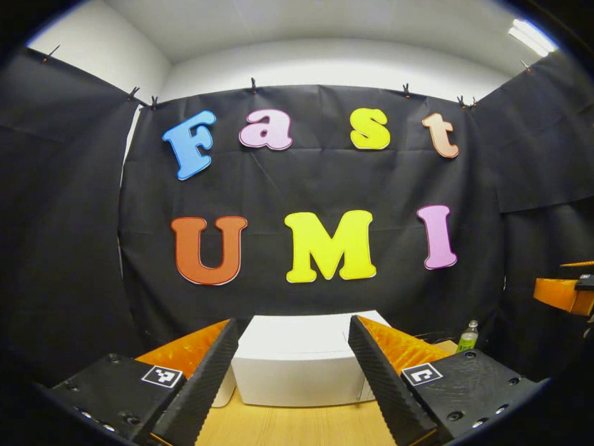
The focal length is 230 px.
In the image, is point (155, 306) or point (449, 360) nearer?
point (449, 360)

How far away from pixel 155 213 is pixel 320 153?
2.511 feet

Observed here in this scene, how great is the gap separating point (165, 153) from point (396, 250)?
1144 millimetres

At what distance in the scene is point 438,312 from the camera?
0.806 m

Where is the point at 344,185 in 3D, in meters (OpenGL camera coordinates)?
(0.197, 0.174, -0.914)

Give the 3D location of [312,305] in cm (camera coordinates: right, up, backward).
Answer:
(6.1, -36.8, -83.8)

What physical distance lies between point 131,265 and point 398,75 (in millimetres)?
1848

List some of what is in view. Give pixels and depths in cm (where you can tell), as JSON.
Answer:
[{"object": "white microwave oven", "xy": [299, 362], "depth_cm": 40.6}, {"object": "green bottle", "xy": [468, 336], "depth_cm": 47.4}, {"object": "wooden table", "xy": [284, 436]}]

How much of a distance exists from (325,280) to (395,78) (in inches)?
54.02

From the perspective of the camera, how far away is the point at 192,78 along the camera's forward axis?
102.5cm

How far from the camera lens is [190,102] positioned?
0.955 metres

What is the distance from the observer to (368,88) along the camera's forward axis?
100.8 centimetres

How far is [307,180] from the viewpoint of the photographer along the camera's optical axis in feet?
2.992

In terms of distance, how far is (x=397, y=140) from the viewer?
954mm

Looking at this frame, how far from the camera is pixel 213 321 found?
793 mm

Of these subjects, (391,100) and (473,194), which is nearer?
(473,194)

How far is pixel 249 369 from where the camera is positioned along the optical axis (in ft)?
1.327

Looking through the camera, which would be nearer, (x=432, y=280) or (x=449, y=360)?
(x=449, y=360)
